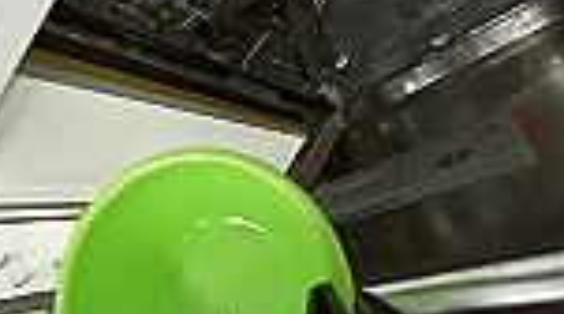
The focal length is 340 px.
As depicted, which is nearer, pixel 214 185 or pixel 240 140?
pixel 214 185

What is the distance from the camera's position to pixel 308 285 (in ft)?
0.468

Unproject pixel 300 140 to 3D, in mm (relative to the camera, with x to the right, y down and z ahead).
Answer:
(41, -37, 743)

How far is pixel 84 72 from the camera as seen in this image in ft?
1.363

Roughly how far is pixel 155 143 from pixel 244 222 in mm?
474

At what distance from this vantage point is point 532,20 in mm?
552

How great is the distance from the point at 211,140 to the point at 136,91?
187mm

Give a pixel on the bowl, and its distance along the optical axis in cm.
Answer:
(207,244), 17.9 cm

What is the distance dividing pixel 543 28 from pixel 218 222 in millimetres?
628

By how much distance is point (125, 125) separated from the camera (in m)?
0.530

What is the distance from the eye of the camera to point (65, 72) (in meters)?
0.405

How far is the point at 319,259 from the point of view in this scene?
136 mm

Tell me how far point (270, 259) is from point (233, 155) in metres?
0.060

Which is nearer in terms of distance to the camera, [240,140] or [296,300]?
[296,300]

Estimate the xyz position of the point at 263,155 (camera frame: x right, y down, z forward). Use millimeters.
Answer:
(-42, -4, 770)

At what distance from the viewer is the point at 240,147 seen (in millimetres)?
704

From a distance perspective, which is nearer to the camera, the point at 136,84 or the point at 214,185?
the point at 214,185

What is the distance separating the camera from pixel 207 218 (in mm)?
175
